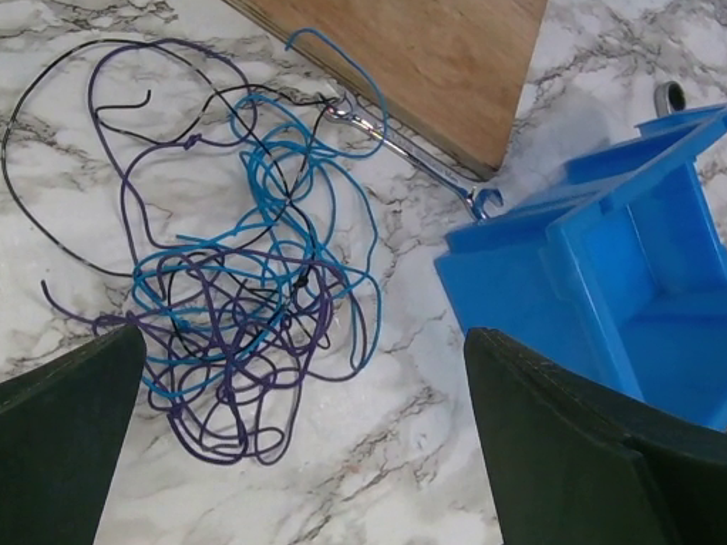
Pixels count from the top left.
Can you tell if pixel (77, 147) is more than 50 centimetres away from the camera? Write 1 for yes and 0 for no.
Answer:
0
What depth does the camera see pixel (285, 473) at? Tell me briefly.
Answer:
Pixel (285, 473) sits 29.3 centimetres from the camera.
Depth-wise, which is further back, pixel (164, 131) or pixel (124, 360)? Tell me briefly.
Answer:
Comparing pixel (124, 360) and pixel (164, 131), the more distant object is pixel (164, 131).
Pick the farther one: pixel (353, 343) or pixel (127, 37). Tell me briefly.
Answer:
Between pixel (353, 343) and pixel (127, 37), the object deeper in the scene is pixel (353, 343).
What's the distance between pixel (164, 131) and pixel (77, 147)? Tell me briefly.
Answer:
The distance of pixel (164, 131) from pixel (77, 147) is about 4.2 centimetres.
